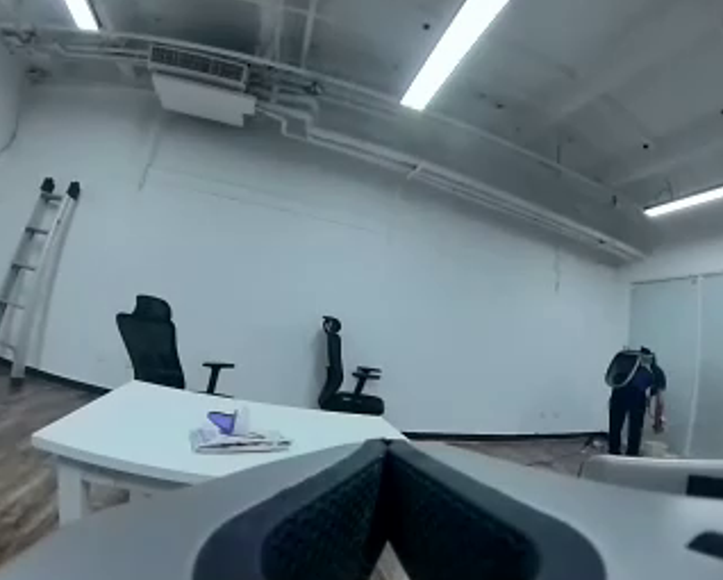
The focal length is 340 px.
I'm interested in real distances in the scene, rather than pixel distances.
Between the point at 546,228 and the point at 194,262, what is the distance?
423.2 centimetres

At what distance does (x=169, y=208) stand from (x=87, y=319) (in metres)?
1.314

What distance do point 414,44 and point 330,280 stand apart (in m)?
2.380

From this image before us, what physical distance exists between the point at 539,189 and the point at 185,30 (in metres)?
4.418

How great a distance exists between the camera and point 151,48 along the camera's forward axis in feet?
7.288

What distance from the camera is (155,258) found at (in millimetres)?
2990

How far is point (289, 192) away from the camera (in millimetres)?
3361

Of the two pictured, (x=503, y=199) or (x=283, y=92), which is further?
(x=503, y=199)

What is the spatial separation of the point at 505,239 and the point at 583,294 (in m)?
1.512

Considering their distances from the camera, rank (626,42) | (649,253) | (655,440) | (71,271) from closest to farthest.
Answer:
1. (626,42)
2. (71,271)
3. (655,440)
4. (649,253)

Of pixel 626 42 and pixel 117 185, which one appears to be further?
pixel 117 185

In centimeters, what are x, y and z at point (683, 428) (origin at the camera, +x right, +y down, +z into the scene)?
(386.3, 173.7, 304.4)

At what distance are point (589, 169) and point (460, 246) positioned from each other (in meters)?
2.353

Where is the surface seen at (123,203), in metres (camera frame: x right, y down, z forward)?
(-2.319, -0.821, 2.942)

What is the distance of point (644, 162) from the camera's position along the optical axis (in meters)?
3.407

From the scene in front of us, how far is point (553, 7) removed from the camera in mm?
1994

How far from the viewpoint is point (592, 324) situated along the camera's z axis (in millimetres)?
4250

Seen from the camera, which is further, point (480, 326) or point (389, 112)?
point (480, 326)

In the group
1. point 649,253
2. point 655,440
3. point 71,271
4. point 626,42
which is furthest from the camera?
point 649,253

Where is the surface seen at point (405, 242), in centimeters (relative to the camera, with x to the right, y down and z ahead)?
(47.2, -51.2, 362.1)

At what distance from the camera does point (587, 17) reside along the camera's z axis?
1.963m

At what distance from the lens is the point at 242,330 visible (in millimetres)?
3139

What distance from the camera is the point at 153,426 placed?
719 mm
